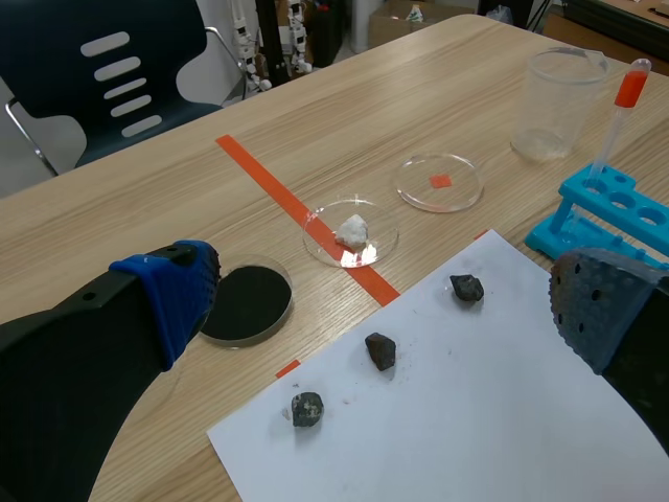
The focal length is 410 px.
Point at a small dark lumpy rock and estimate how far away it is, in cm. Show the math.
Pixel: (379, 345)
Edge pixels: (374, 333), (391, 366)
Size in pixels = √((391 - 374)² + (366 - 333)²) = 37 px
Actual size ≈ 2.7 cm
Distance = focal length · actual size / size in pixels = 410 · 2.7 / 37 = 29.9 cm
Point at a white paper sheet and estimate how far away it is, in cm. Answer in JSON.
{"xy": [488, 412], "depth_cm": 28.0}
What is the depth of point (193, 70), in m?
1.662
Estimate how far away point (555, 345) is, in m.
0.310
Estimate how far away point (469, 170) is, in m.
0.449
